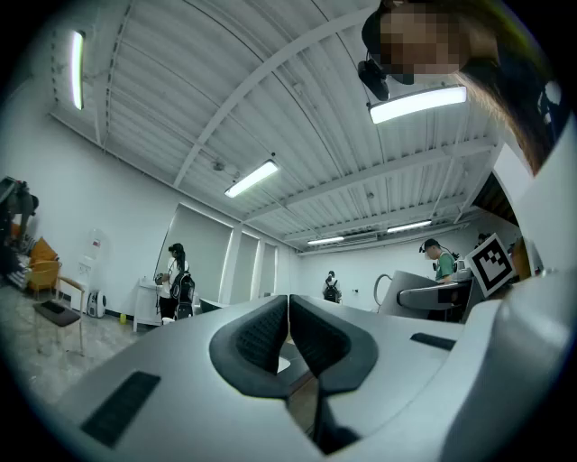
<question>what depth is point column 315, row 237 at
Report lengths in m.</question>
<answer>The depth is 5.12 m.</answer>
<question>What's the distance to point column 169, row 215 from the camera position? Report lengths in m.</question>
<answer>The depth is 2.57 m.</answer>
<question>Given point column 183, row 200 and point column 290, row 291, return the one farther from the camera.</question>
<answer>point column 290, row 291</answer>
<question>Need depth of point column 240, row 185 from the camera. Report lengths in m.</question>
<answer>Estimated at 2.27 m.</answer>
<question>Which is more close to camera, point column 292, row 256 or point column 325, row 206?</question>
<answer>The nearer one is point column 325, row 206.</answer>
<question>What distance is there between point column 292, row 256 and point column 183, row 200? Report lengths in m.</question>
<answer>They're about 4.80 m apart.</answer>
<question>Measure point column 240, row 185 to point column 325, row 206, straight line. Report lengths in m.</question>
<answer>Estimated: 2.18 m.</answer>
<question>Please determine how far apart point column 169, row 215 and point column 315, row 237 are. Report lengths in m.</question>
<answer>4.62 m or so.</answer>
